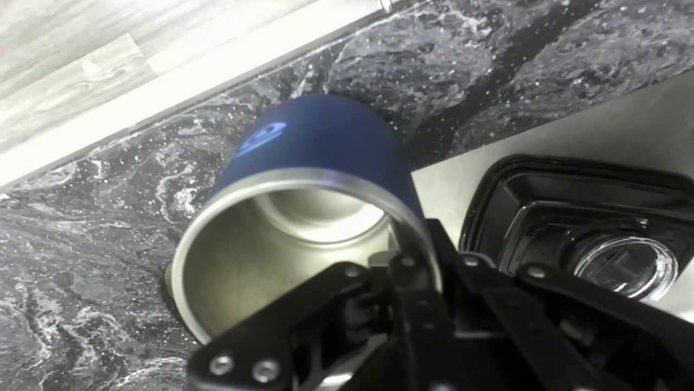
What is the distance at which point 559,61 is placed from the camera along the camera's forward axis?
212mm

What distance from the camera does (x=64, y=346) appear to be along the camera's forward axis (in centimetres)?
33.7

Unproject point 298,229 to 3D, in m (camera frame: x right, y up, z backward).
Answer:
(-0.027, -0.018, -0.222)

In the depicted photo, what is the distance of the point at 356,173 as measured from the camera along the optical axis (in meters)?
0.129

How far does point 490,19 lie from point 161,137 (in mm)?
196

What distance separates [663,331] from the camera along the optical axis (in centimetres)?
9.5

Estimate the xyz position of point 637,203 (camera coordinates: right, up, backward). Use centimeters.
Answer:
(28.0, -0.6, -38.5)

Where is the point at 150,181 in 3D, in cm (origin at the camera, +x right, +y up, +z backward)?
(-12.6, 1.0, -25.6)

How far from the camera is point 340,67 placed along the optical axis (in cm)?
21.6

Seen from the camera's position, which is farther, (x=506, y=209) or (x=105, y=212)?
(x=506, y=209)

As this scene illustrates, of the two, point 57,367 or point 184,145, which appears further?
point 57,367

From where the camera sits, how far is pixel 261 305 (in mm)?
186

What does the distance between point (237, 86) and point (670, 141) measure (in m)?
0.406

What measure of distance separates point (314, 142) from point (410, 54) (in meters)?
0.100

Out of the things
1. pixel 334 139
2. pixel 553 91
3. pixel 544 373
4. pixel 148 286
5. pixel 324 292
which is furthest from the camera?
pixel 148 286

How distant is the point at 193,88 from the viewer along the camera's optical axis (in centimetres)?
22.8

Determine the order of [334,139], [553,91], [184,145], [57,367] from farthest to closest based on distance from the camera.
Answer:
1. [57,367]
2. [184,145]
3. [553,91]
4. [334,139]

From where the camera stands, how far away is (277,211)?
0.713 ft

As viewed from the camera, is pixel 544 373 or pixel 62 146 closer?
pixel 544 373

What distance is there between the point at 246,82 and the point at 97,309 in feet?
0.743

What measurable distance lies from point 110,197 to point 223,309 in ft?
0.489

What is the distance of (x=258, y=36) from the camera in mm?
213

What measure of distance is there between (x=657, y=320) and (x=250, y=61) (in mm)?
206
